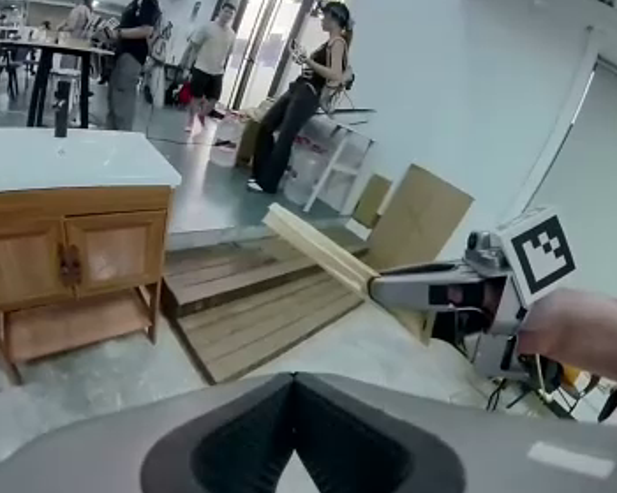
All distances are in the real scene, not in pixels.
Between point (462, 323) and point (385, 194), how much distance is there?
2289mm

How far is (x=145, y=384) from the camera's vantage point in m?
0.88

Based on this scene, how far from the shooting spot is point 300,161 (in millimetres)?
2237

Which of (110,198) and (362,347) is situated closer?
(110,198)

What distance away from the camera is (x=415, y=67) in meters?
2.03

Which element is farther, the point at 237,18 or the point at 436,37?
the point at 237,18

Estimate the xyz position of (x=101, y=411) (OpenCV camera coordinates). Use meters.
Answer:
(-0.748, 0.604, 0.719)

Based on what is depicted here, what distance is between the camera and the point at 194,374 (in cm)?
100.8

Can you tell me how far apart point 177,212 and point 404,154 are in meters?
1.90

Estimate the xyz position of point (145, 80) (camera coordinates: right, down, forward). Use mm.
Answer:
(-1284, -1336, 1703)

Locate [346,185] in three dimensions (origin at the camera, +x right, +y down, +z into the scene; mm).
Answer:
(341, -547, 2346)

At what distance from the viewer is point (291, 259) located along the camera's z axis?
1670mm

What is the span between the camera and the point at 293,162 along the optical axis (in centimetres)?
226.1

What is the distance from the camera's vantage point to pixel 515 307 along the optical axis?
0.622 feet

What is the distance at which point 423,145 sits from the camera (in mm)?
2120

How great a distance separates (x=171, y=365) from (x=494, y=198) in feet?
7.84

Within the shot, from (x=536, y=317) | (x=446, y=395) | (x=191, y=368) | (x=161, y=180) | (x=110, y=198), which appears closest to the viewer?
(x=536, y=317)

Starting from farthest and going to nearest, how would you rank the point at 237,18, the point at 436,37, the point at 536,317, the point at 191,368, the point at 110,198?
1. the point at 237,18
2. the point at 436,37
3. the point at 191,368
4. the point at 110,198
5. the point at 536,317

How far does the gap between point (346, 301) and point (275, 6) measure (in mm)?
4469

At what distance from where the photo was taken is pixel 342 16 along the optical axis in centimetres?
162.3

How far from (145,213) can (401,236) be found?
2113 millimetres

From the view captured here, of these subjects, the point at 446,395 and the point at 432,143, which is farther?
the point at 432,143

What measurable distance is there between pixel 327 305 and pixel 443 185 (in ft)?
4.66
